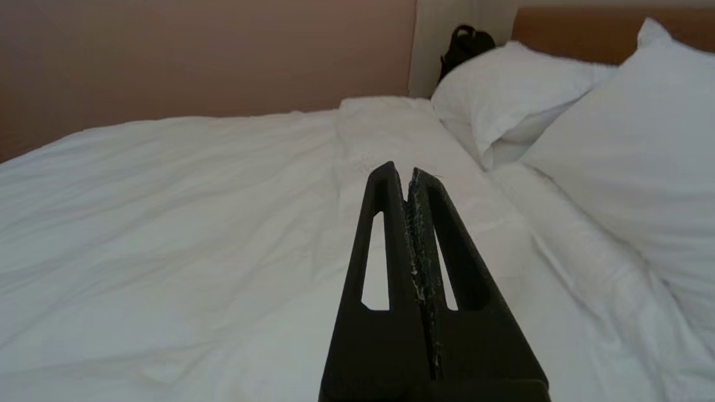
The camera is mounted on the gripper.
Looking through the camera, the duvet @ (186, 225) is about 0.94 m away.
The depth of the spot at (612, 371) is 0.54 m.
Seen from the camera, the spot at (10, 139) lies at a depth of 2.37 m.
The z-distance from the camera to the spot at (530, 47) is 1.61 m.
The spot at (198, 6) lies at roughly 2.13 m from the camera.
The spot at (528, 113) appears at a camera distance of 1.00 m.
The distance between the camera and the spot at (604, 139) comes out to 0.78 m.
